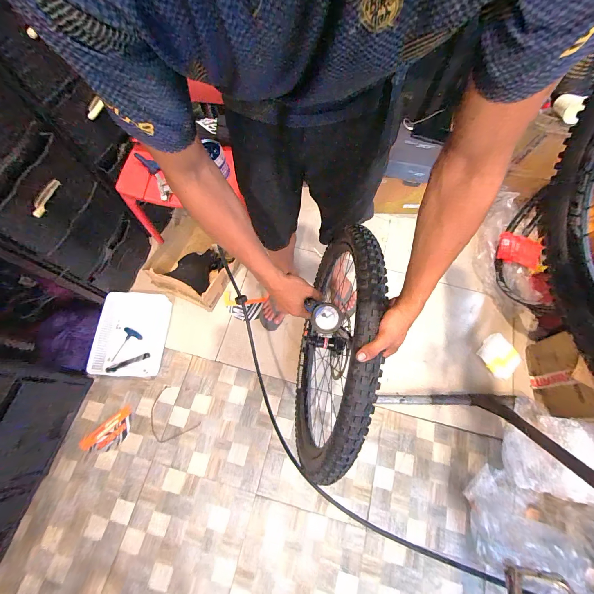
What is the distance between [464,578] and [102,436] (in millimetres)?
1345

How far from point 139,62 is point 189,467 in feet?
3.823

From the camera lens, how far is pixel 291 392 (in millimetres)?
1067

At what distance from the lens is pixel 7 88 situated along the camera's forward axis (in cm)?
64.0

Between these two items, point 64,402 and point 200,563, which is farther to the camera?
point 64,402

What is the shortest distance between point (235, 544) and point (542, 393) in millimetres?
1252

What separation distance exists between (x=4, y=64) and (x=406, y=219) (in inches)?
53.72

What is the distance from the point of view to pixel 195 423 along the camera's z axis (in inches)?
41.38

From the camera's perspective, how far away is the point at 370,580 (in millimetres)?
892

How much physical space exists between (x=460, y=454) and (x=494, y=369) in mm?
360

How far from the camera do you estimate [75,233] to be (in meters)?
0.890

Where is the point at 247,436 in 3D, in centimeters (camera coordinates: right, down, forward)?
(-18.9, 52.9, 103.5)

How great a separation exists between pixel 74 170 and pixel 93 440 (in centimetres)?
94.6

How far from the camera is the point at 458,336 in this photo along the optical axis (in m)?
1.199

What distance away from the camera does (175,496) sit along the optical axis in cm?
96.7

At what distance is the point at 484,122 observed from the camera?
0.869ft

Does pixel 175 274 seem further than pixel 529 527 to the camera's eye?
Yes

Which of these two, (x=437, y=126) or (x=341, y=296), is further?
(x=341, y=296)

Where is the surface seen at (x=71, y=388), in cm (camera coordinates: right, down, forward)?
(-86.8, 35.0, 104.9)

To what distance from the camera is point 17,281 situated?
1.006 m

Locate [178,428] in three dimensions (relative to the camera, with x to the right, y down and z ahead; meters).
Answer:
(-0.455, 0.503, 1.047)
